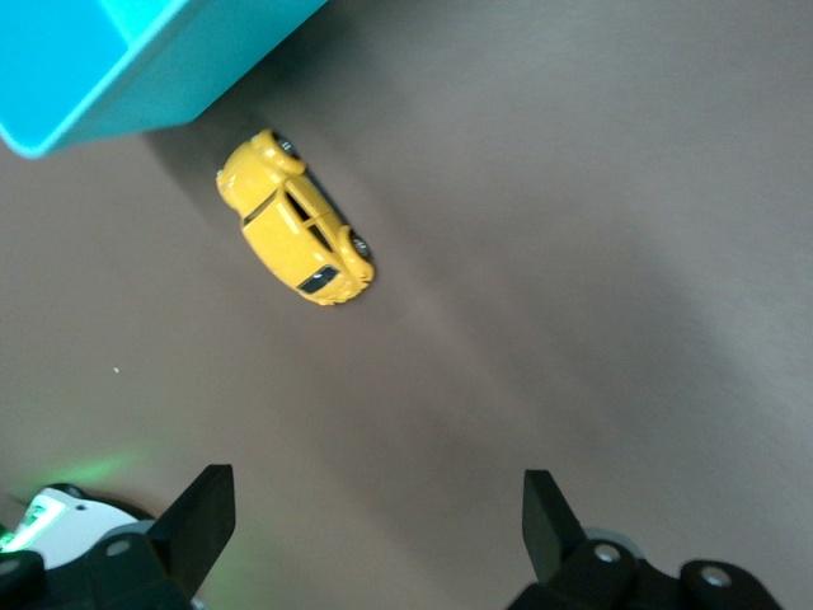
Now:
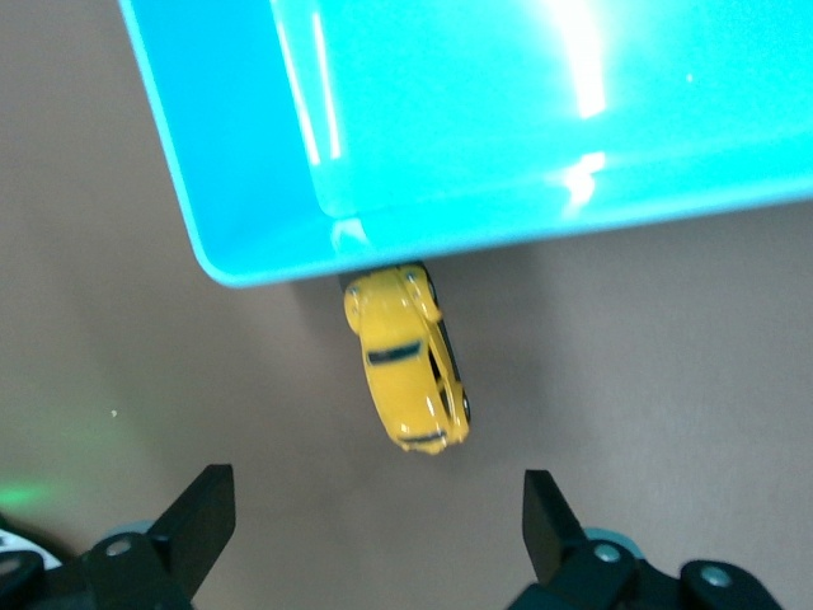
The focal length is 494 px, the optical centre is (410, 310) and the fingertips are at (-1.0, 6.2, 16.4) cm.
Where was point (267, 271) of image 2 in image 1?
[59, 124]
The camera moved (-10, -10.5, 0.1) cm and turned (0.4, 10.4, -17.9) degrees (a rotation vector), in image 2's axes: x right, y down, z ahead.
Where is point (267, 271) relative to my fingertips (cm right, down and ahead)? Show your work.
In image 1: (59, 124)
Lens distortion: small
Corrected for the turn = (59, 124) rotated by (-0.4, -10.4, 17.9) degrees = (-3, -29)
Disparity in y = -29 - 271 = -300 px
Pixels from centre = -29 - 310 = -339 px
Depth = (focal length × move down - pixels from centre × move ahead) / disparity = (494 × (-10.5) - (-339) × 0.1) / (-300) = (-5187 - (-33.9)) / (-300) = -5153.1 / (-300) = 17.2 cm
Right of the camera = (x - centre x) × depth / focal length = (267 - 410) × 17.2 / 494 = -5.0 cm
Down from the camera = (y - centre y) × depth / focal length = (271 - 310) × 17.2 / 494 = -1.4 cm
From the fingertips = (right, down, depth) - fingertips = (-5.0, -1.4, 17.2) - (-1.0, 6.2, 16.4) = (-4.0, -7.6, 0.8) cm
Between the fingers? no
